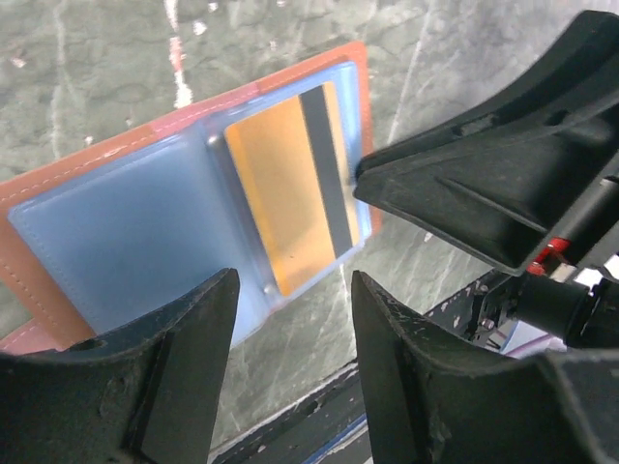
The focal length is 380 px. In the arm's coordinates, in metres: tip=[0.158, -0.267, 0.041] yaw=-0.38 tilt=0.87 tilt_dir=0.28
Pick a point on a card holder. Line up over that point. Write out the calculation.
Card holder: at (107, 232)
Spot straight below the gripper: (270, 260)
Offset right in the picture ~ -0.062 m
Offset up in the picture ~ 0.029 m
Picture right, in the arm's axes = (cos(yaw), sin(yaw)) = (cos(-0.38), sin(-0.38)) = (0.929, -0.371)
Picture up, in the arm's axes = (-sin(yaw), cos(yaw)) = (0.371, 0.929)
Move = offset right * picture right + offset up * picture up = -0.062 * (0.929, -0.371) + 0.029 * (0.371, 0.929) = (-0.047, 0.050) m
Target = tip + move = (0.158, -0.267) + (-0.047, 0.050) = (0.111, -0.217) m
Length of the move = sqrt((-0.047)**2 + 0.050**2) = 0.069 m
Lined up already (within 0.02 m)? 0.069 >= 0.02, so no
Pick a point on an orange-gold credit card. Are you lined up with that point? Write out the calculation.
Orange-gold credit card: at (280, 203)
Spot straight below the gripper: (270, 260)
Offset right in the picture ~ 0.005 m
Offset up in the picture ~ 0.026 m
Picture right, in the arm's axes = (cos(yaw), sin(yaw)) = (cos(-0.38), sin(-0.38)) = (0.929, -0.371)
Picture up, in the arm's axes = (-sin(yaw), cos(yaw)) = (0.371, 0.929)
Move = offset right * picture right + offset up * picture up = 0.005 * (0.929, -0.371) + 0.026 * (0.371, 0.929) = (0.014, 0.022) m
Target = tip + move = (0.158, -0.267) + (0.014, 0.022) = (0.172, -0.245) m
Length of the move = sqrt(0.014**2 + 0.022**2) = 0.026 m
Lined up (within 0.02 m)? 0.026 >= 0.02, so no
